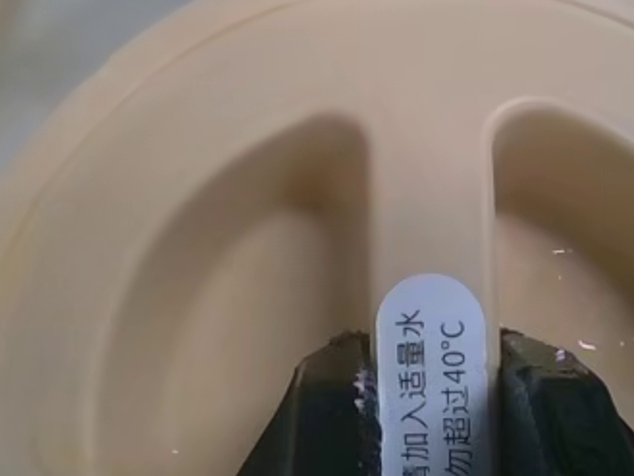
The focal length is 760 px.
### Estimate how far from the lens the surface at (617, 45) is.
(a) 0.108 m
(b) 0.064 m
a

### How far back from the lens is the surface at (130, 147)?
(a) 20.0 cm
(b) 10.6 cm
b

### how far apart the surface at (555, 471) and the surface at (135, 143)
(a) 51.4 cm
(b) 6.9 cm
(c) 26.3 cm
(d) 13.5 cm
b

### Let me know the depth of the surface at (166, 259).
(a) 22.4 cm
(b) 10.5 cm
b

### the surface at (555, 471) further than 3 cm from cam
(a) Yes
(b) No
a

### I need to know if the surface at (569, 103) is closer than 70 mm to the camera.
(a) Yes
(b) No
b

